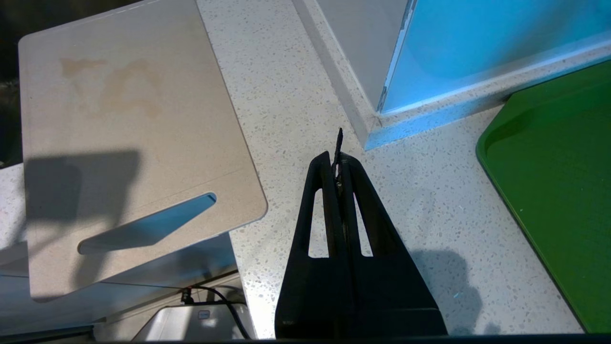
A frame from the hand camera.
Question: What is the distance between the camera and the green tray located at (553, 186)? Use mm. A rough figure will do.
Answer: Roughly 332 mm from the viewpoint.

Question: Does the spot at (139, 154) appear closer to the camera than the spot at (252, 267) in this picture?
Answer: no

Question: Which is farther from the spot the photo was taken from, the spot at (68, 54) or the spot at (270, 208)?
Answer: the spot at (68, 54)

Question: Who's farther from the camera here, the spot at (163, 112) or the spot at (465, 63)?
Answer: the spot at (163, 112)

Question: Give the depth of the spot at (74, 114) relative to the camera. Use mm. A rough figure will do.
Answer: Roughly 378 mm.

